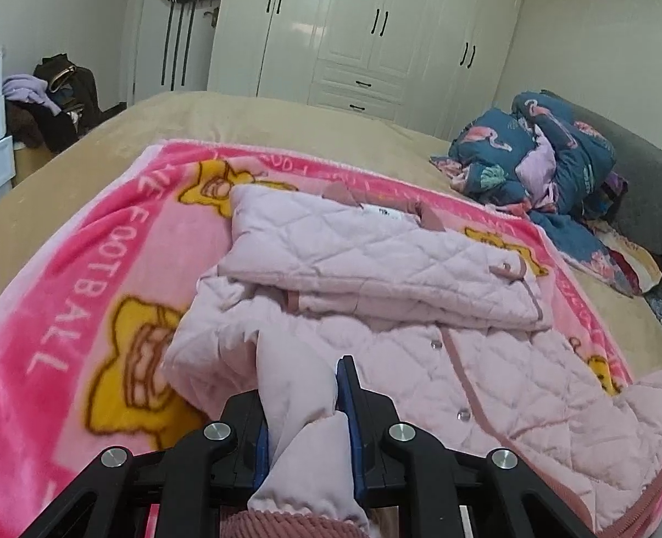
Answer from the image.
The camera sees the surface at [528, 41] at a depth of 2.03 meters.
The camera is separated from the surface at [222, 339] by 0.15 meters.
Of the surface at [340, 151] and the surface at [426, 54], the one nearer the lens is the surface at [340, 151].
The distance between the lens and the surface at [54, 432] is 0.18 meters.
The surface at [536, 120] is at a depth of 1.13 meters.
Relative to the camera, the surface at [98, 293] sits at a depth of 0.32 meters.
